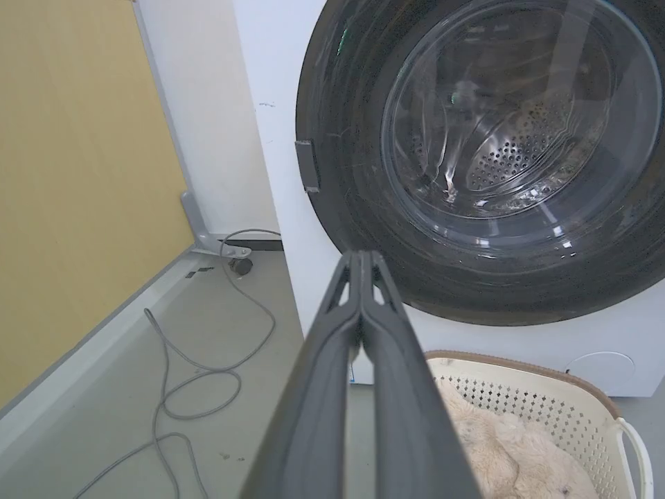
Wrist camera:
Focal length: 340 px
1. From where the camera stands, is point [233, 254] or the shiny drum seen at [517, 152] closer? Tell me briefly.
Should be the shiny drum seen at [517, 152].
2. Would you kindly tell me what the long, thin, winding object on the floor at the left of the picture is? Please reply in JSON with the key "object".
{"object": "grey cable"}
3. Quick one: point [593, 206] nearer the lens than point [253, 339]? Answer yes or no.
Yes.
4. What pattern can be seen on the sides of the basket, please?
Rows of small holes
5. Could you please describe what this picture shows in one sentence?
A gripper points toward a white front-loading washing machine with a dark-rimmed round door, with a basket holding fluffy cream fabric below it and a grey cable lying on the floor to the left.
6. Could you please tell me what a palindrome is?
A palindrome is a word or phrase that reads the same forwards and backwards, such as "level".
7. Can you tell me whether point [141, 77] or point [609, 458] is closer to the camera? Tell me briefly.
Looks like point [609, 458].
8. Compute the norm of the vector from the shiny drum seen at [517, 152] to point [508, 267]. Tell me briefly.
Looks like 0.153 meters.
